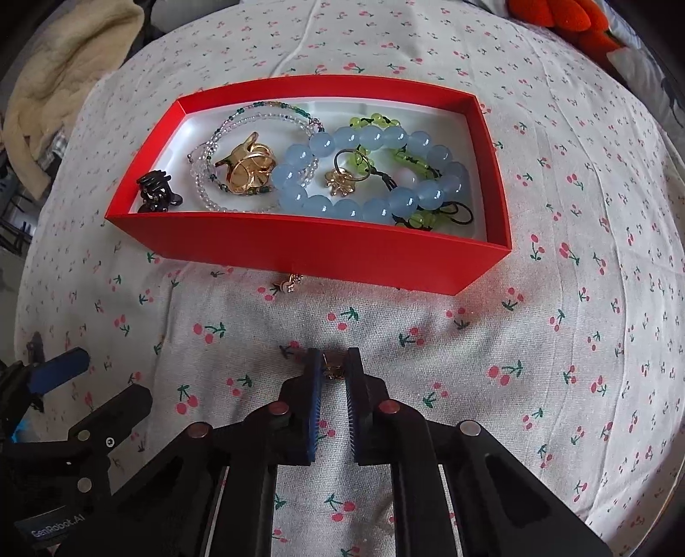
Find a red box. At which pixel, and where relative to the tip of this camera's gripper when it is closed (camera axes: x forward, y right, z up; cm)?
[325,251], offset (-3.0, -0.5, 5.1)

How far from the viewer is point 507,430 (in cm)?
9.7

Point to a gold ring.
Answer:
[344,171]

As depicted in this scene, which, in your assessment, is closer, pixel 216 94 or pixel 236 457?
pixel 236 457

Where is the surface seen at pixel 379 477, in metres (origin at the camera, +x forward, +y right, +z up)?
(0.099, 0.021, -0.088)

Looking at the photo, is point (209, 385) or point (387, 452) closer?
point (387, 452)

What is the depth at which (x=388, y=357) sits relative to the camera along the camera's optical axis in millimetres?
116

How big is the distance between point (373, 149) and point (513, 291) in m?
0.099

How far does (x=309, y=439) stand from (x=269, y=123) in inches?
5.79

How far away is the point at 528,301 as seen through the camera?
11.0cm

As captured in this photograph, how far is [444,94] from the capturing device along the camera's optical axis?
0.324ft

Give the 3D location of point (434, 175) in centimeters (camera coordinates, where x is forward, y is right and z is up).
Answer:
(10.0, 4.3, 4.9)

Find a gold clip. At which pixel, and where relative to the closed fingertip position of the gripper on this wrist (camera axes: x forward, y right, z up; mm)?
[248,165], offset (-28, -39, 90)

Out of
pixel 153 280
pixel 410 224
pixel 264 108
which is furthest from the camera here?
pixel 153 280

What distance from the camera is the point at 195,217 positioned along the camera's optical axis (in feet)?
0.283

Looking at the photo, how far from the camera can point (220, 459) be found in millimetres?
62

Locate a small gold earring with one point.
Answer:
(332, 369)

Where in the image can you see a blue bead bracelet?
[367, 175]

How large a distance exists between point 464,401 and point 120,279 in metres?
0.223

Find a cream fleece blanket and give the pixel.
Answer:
(64, 86)

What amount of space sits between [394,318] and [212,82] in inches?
11.44

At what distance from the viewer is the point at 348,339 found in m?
0.121

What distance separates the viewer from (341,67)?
6.65 inches
